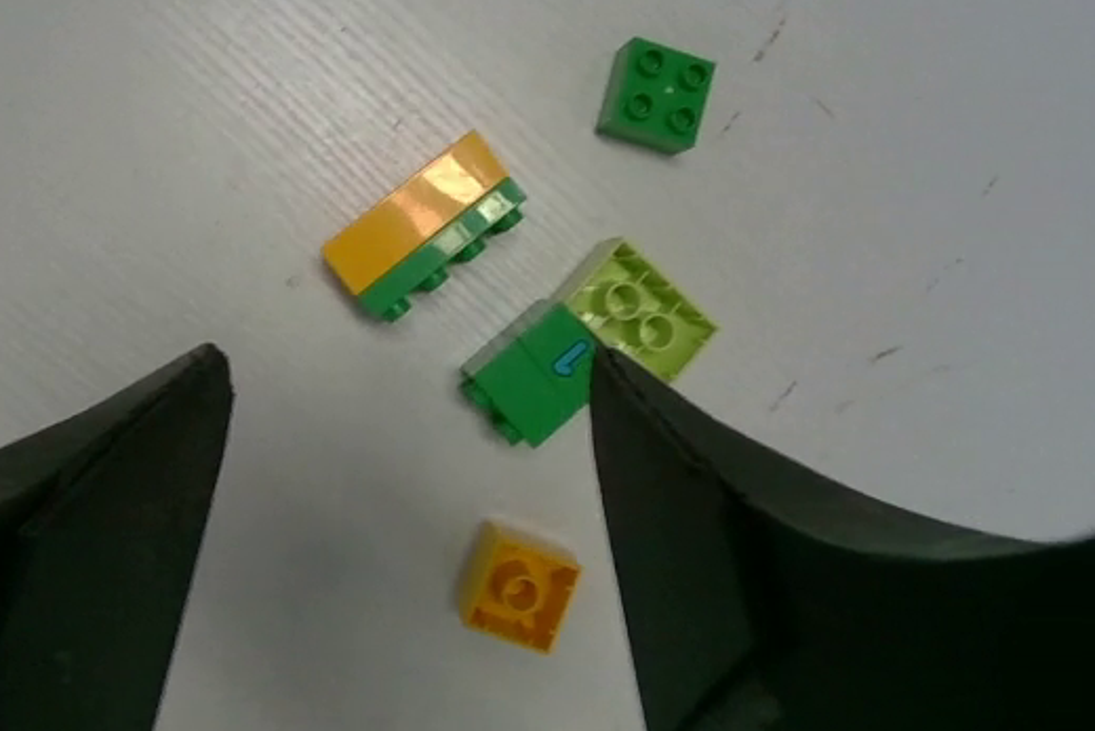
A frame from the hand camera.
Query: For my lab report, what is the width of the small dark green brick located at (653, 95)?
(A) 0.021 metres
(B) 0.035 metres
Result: (B)
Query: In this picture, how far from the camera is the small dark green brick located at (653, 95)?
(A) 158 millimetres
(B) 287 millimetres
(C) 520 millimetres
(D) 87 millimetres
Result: (B)
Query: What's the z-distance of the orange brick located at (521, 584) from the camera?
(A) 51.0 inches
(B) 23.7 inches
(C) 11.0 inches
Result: (C)
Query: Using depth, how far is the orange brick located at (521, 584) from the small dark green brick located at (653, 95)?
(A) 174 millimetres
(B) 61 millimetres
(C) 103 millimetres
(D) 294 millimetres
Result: (A)
